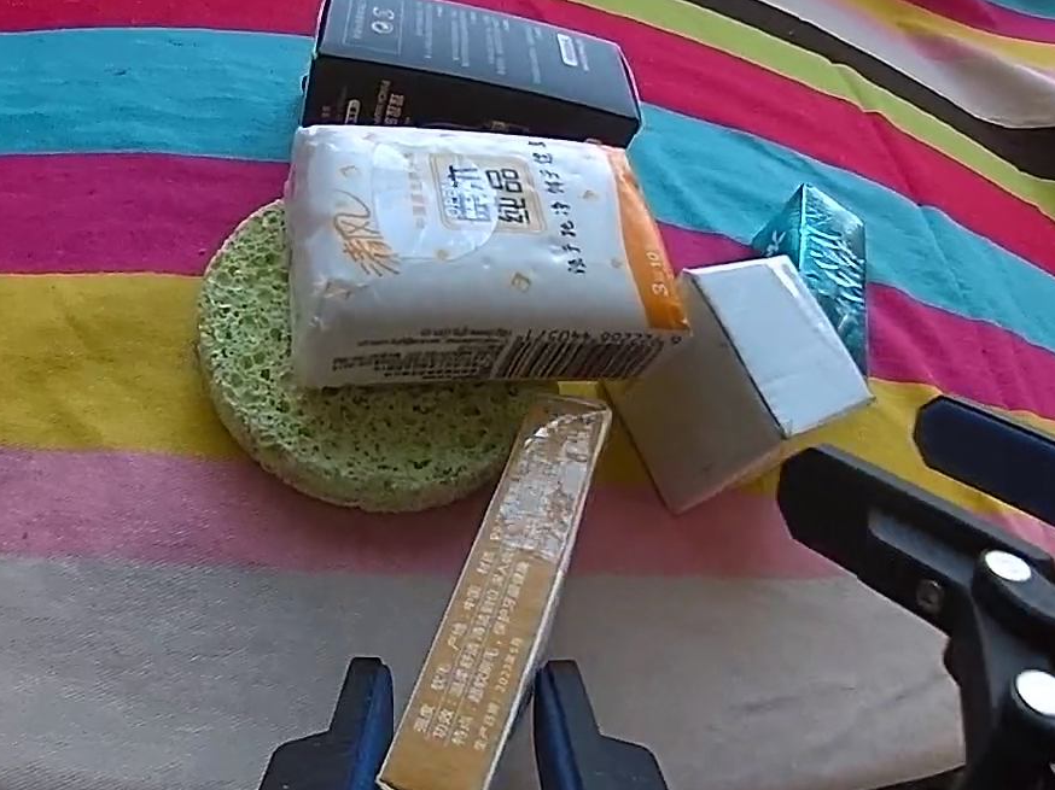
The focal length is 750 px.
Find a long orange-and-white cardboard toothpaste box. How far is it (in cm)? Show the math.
Location: (502, 594)
Opposite edges: (452, 595), (549, 631)
Size in pixels = √((549 - 452)² + (631 - 595)²) = 103 px
Real size ≈ 1.6 cm
Depth = focal length · real size / size in pixels = 750 · 1.6 / 103 = 11.7 cm
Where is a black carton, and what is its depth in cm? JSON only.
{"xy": [472, 69], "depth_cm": 15.8}
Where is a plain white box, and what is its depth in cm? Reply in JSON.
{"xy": [750, 376], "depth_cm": 13.5}
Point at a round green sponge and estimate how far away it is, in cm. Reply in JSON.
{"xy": [279, 388], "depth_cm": 13.8}
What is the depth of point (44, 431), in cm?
13.7
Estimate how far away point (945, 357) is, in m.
0.23
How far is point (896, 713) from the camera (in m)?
0.17
